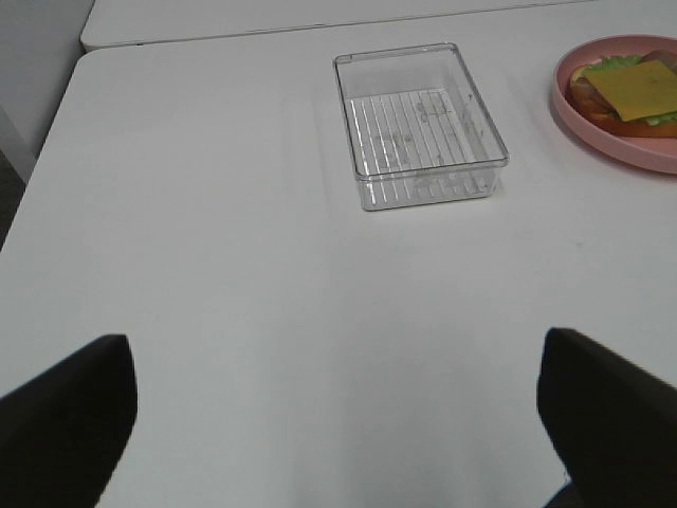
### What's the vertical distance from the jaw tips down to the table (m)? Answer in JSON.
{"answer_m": 0.244}

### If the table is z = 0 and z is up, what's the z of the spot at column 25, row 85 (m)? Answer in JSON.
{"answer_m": 0.041}

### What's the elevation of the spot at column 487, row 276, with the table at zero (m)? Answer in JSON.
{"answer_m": 0.000}

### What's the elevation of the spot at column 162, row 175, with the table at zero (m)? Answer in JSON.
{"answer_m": 0.000}

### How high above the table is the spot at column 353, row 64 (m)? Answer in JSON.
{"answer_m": 0.039}

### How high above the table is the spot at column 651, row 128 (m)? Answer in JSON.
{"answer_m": 0.021}

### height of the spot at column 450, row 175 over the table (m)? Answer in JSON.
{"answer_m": 0.032}

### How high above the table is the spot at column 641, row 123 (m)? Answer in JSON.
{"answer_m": 0.025}

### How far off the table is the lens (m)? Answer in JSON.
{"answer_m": 0.357}

